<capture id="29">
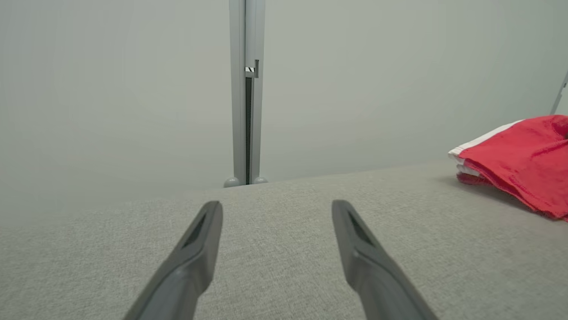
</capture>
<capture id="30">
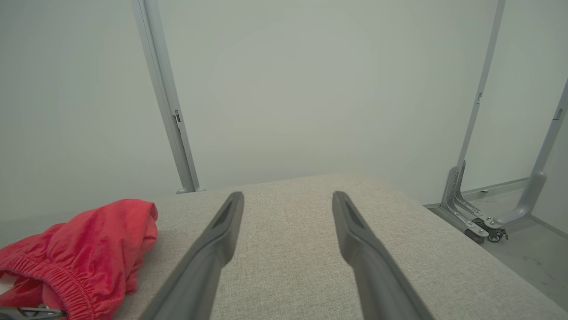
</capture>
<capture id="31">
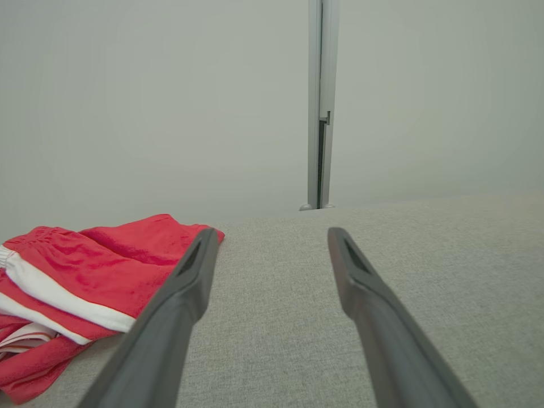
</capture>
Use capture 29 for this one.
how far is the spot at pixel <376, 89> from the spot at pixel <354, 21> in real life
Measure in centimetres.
16.7
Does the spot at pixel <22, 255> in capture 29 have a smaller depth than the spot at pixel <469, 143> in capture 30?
yes
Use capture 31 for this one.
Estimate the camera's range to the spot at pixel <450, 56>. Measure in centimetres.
68.6
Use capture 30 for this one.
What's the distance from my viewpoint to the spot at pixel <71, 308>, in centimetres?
16.7
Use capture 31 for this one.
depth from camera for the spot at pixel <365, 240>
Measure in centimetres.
37.1
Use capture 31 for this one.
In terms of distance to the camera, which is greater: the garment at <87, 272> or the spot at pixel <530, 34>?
spot at pixel <530, 34>
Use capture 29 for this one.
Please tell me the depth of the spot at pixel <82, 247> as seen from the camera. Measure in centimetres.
21.1
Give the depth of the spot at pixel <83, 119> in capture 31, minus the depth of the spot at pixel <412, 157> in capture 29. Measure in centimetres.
-15.9
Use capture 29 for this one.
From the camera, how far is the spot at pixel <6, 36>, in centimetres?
43.1
